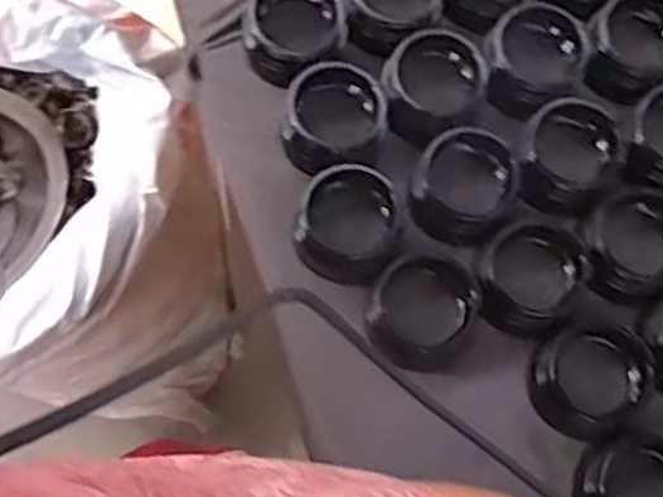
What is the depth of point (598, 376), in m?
0.454
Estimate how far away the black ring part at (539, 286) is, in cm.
47.9
